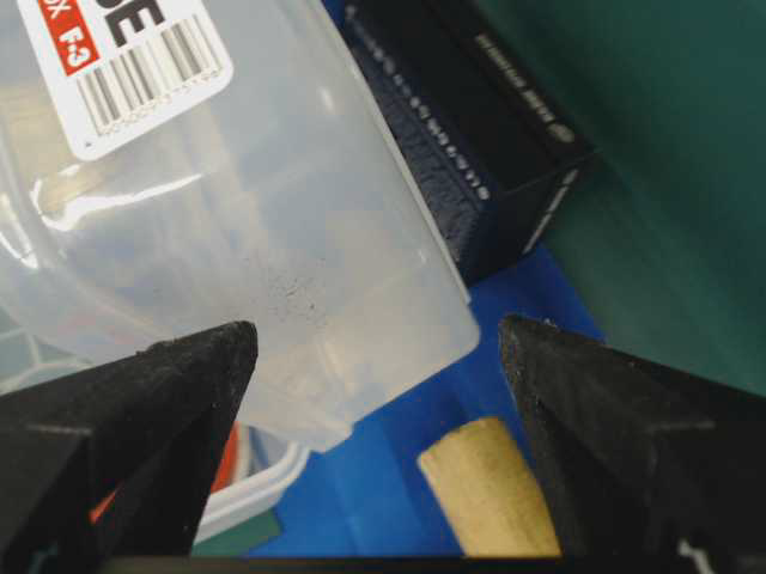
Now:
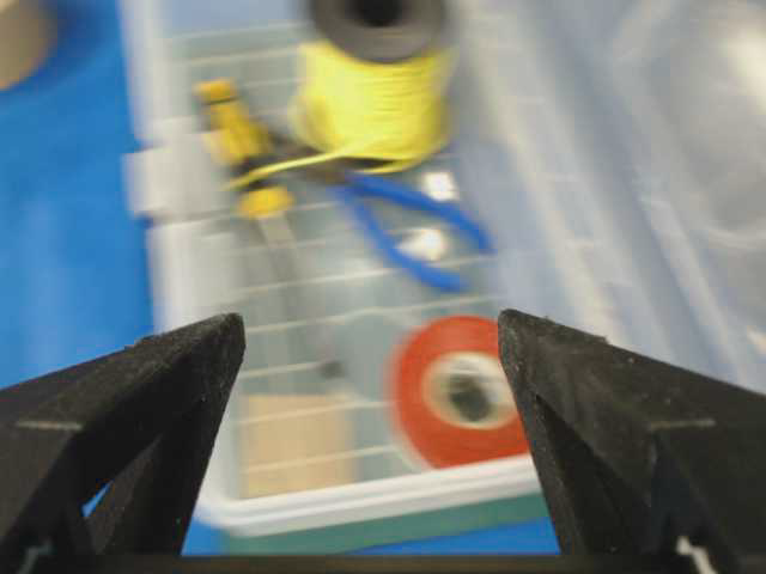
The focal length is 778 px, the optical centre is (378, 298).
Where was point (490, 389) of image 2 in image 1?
hidden
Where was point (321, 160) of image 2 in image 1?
out of view
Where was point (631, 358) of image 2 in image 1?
on the gripper
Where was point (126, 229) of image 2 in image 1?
out of view
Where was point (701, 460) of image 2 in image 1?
on the gripper
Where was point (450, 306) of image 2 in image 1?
hidden
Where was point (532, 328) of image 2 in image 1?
on the gripper
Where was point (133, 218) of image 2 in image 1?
out of view
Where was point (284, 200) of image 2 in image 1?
out of view
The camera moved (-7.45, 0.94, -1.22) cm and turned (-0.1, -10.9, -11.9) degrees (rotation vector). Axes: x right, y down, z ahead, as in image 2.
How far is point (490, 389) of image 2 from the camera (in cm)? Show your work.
In image 1: hidden, so can't triangulate
Depth: about 36.3 cm
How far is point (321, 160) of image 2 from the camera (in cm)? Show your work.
In image 1: out of view, so can't triangulate
Depth: about 44.7 cm
